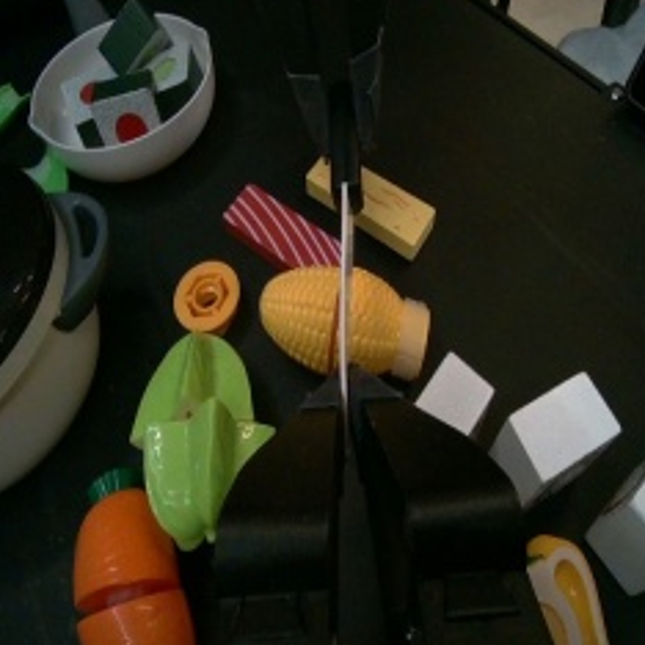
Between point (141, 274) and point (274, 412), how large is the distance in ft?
0.34

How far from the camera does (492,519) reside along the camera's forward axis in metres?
0.07

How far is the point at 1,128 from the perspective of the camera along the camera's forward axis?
31.0 centimetres

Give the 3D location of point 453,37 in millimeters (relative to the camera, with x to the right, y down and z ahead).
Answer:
(103, -168, 332)

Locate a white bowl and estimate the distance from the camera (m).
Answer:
(136, 164), 0.262 m

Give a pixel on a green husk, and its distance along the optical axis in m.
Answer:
(197, 417), 0.157 m

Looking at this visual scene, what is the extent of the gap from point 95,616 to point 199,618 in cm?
3.9

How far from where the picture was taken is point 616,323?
215mm

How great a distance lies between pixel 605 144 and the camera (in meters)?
0.27

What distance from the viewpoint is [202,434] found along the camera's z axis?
15.3 centimetres

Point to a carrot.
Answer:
(136,582)

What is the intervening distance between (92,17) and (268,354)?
0.802 ft

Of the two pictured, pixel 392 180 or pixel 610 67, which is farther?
pixel 610 67

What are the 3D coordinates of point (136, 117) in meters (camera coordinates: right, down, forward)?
(-0.112, -0.093, 0.261)

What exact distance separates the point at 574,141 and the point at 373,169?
0.435 feet

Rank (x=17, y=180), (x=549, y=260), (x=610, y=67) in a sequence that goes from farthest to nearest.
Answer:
(x=610, y=67) > (x=549, y=260) > (x=17, y=180)

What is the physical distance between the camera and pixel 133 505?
16.2 cm

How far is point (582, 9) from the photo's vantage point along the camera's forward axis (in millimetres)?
1752

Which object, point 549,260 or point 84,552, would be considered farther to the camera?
point 549,260

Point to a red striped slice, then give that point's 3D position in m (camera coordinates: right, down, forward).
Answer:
(257, 230), at (-0.036, -0.038, 0.240)

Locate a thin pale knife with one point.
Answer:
(348, 282)

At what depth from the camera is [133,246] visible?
25.7cm
